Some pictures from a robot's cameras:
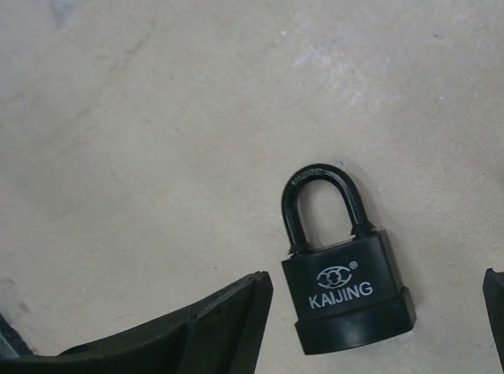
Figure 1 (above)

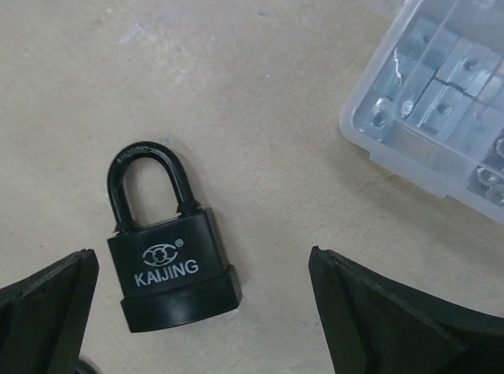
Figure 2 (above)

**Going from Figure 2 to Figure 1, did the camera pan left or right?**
left

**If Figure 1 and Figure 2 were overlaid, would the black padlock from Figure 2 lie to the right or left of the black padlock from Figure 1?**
left

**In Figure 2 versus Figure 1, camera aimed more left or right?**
right

